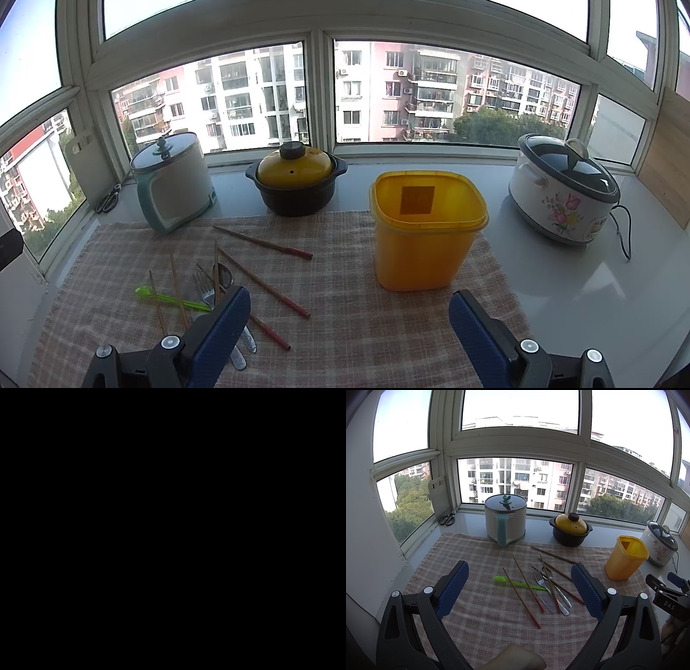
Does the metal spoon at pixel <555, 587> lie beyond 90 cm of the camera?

No.

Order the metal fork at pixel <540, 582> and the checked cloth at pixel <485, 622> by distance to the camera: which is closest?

The checked cloth.

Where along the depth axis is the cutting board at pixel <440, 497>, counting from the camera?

Approximately 61.4 cm.

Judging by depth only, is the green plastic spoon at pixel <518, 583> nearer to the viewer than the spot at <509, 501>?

Yes.

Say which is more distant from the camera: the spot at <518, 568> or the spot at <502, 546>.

The spot at <502, 546>.

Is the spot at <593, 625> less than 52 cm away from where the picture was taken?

Yes.

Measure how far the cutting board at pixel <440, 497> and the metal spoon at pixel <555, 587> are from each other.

Approximately 68.4 cm.

